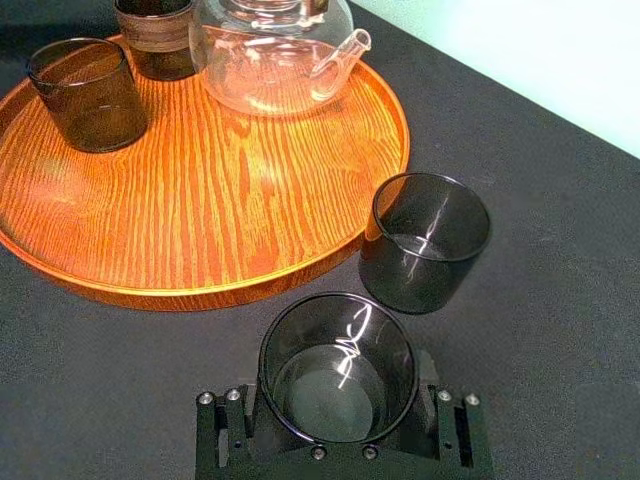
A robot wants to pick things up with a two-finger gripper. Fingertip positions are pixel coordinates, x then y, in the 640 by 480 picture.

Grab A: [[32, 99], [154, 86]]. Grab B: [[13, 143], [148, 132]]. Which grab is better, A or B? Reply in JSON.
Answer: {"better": "A", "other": "slips"}

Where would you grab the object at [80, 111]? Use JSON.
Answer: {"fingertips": [[31, 113], [150, 83]]}

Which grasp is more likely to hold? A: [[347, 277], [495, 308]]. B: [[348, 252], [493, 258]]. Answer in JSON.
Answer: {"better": "B", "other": "slips"}

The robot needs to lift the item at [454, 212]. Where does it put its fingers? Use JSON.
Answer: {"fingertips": [[352, 215], [491, 270]]}

